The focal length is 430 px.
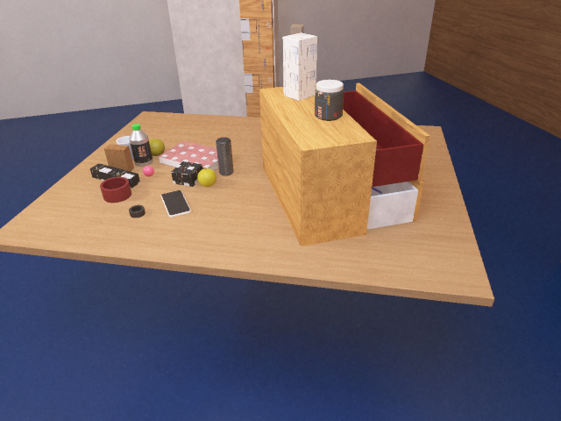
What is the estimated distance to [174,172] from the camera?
4.982ft

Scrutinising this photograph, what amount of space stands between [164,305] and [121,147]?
82.7cm

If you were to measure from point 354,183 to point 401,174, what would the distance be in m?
0.148

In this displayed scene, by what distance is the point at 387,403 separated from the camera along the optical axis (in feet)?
5.307

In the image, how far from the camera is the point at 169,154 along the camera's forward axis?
5.512ft

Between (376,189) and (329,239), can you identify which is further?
(376,189)

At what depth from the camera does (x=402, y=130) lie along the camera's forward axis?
1253 millimetres

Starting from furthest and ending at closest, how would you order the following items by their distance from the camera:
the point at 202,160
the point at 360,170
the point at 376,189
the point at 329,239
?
the point at 202,160 → the point at 376,189 → the point at 329,239 → the point at 360,170

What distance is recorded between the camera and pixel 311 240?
1.235 m

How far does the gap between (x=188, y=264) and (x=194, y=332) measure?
0.841 metres

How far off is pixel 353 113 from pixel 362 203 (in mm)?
505

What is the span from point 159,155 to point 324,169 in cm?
81.4

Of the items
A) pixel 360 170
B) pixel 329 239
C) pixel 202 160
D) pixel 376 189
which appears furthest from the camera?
pixel 202 160

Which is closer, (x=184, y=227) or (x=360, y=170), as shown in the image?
(x=360, y=170)

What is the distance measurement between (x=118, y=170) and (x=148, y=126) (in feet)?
1.630

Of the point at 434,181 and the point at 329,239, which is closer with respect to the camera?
the point at 329,239

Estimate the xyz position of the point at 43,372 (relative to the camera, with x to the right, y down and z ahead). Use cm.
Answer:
(-96.5, 65.8, 176.0)

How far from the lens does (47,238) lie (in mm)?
1294

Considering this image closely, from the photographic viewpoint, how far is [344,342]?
6.081ft

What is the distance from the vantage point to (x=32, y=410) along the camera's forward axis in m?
1.623

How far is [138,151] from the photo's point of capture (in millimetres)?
1629

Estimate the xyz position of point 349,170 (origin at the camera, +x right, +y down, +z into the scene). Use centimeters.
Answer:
(18.1, -10.5, 113.7)

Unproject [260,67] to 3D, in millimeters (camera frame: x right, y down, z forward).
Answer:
(-118, -857, 2585)
